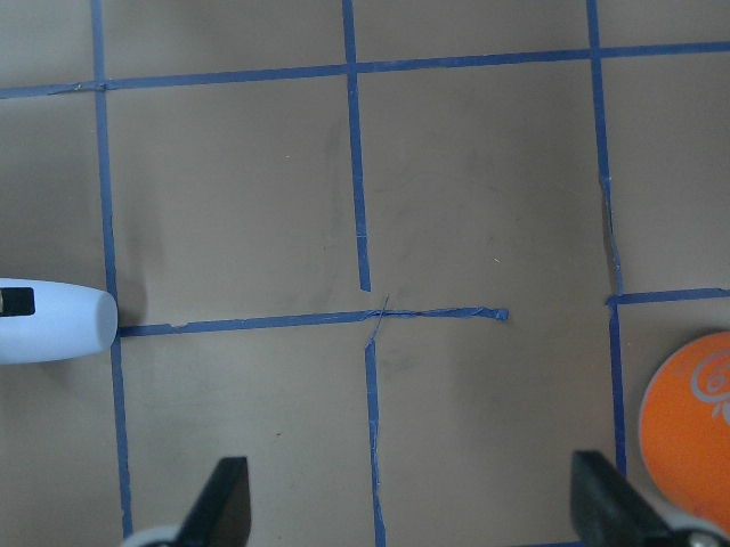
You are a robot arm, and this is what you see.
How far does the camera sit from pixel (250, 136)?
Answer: Approx. 0.511 m
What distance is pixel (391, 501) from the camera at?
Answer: Approx. 0.517 m
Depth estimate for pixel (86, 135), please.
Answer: Approx. 0.509 m
